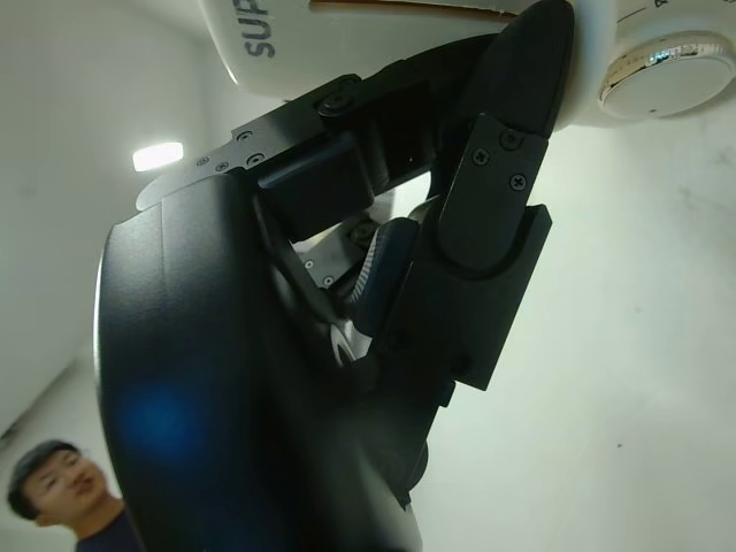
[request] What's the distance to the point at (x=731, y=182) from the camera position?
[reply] 110 mm
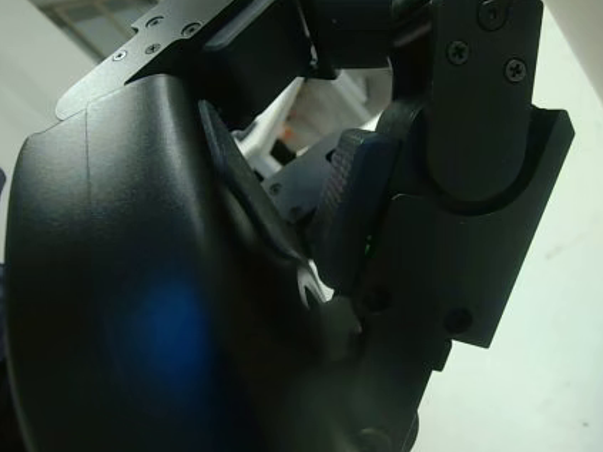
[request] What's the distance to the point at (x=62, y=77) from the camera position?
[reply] 2122 mm
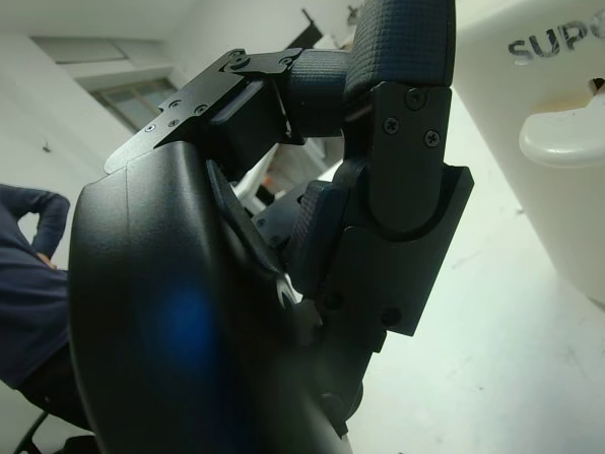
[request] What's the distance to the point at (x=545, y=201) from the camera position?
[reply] 118 mm
